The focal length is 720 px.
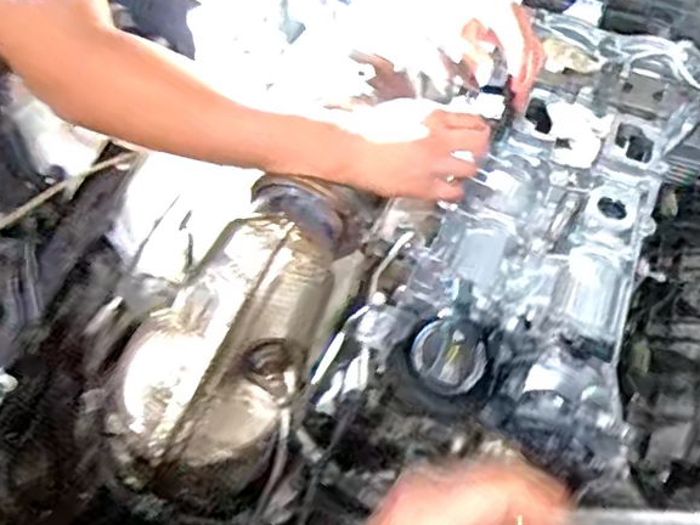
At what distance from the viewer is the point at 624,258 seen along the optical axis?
67.0cm

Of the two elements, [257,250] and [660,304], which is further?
[660,304]

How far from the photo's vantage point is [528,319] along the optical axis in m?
0.650

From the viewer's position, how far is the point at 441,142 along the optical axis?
647 millimetres

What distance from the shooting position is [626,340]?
67.8 centimetres

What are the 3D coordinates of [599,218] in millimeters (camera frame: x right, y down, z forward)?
(236, -43, 689)

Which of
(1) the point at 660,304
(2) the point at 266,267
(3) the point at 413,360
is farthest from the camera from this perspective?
(1) the point at 660,304

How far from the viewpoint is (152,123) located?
78.9 centimetres

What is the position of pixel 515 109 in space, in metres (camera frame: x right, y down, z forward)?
(0.172, -0.159, 0.743)

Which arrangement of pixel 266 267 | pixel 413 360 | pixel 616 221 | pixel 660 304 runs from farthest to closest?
pixel 660 304 > pixel 616 221 > pixel 266 267 > pixel 413 360

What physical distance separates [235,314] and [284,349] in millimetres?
61

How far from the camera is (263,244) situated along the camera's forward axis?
2.078 ft

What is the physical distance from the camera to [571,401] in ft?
1.829

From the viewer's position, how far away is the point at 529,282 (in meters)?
0.677

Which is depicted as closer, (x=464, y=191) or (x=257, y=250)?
(x=257, y=250)

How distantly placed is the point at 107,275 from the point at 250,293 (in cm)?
25.2

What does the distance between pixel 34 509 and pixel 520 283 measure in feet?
1.802

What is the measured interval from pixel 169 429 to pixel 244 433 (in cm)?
6.6

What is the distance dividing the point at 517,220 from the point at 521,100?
13.6cm

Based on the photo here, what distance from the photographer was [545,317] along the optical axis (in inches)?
25.68

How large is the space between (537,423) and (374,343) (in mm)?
150

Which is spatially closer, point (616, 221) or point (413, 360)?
point (413, 360)

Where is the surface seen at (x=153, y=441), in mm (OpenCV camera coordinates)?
(-167, 151, 613)
